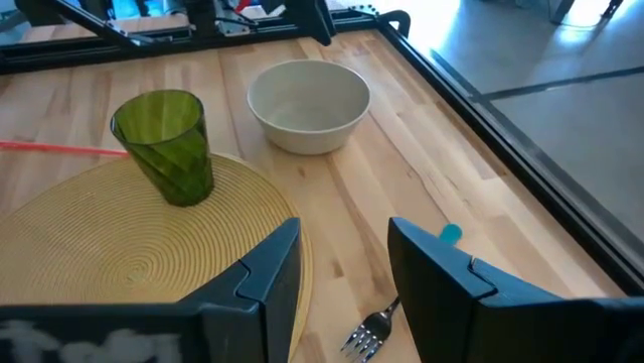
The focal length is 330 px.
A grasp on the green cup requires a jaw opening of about 8.0cm.
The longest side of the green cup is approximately 12.6cm.
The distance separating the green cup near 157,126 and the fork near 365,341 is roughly 31.5cm.
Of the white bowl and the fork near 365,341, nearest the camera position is the fork.
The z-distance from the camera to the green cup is 36.9cm.
